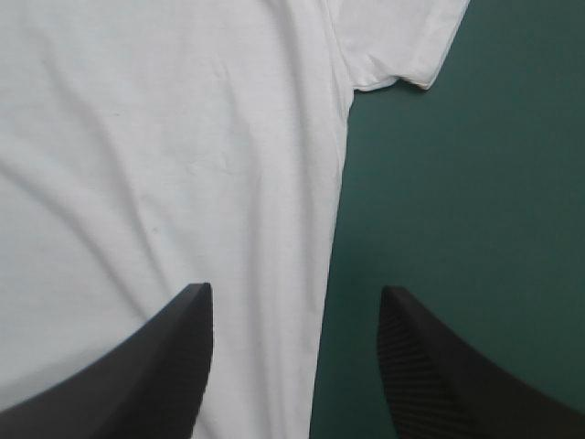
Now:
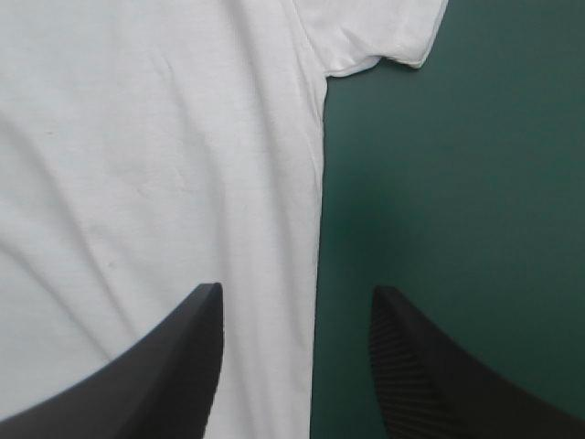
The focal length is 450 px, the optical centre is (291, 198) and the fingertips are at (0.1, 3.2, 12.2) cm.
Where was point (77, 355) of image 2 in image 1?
[113, 309]
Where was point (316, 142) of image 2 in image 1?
[341, 138]
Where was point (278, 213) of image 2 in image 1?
[304, 196]
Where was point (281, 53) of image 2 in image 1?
[320, 67]
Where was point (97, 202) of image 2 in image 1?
[150, 175]
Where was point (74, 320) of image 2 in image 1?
[113, 279]
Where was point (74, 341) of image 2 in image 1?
[109, 298]
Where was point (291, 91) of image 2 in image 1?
[325, 96]
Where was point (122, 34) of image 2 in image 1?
[189, 41]
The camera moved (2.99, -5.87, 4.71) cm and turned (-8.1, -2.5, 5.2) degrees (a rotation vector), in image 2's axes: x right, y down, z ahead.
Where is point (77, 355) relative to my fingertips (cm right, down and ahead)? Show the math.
Same point in image 1: (113, 309)
Lens distortion: small
Without the rotation = (113, 309) rotated by (8.1, 2.5, -5.2) degrees = (147, 256)
Disparity in y = 256 - 355 = -99 px
Pixels from centre = 256 - 198 = 58 px
Depth = (focal length * move down - pixels from centre * move ahead) / disparity = (450 * (-5.87) - 58 * 4.71) / (-99) = (-2641.5 - 273.18) / (-99) = -2914.68 / (-99) = 29.4 cm
Right of the camera ≈ -13.8 cm
Down from the camera ≈ 10.1 cm
From the fingertips = (right, down, depth) - fingertips = (-13.8, 10.1, 29.4) - (0.1, 3.2, 12.2) = (-13.9, 6.9, 17.2) cm
Between the fingers? no
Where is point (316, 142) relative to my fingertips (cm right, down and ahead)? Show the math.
Same point in image 1: (341, 138)
Lens distortion: small
Without the rotation = (341, 138) rotated by (8.1, 2.5, -5.2) degrees = (354, 66)
Disparity in y = 66 - 142 = -76 px
Pixels from centre = 66 - 198 = -132 px
Depth = (focal length * move down - pixels from centre * move ahead) / disparity = (450 * (-5.87) - (-132) * 4.71) / (-76) = (-2641.5 - (-621.72)) / (-76) = -2019.78 / (-76) = 26.6 cm
Right of the camera = (x - centre x) * depth / focal length = (316 - 291) * 26.6 / 450 = 1.5 cm
Down from the camera = (y - centre y) * depth / focal length = (142 - 198) * 26.6 / 450 = -3.3 cm
From the fingertips = (right, down, depth) - fingertips = (1.5, -3.3, 26.6) - (0.1, 3.2, 12.2) = (1.4, -6.5, 14.4) cm
Between the fingers? no
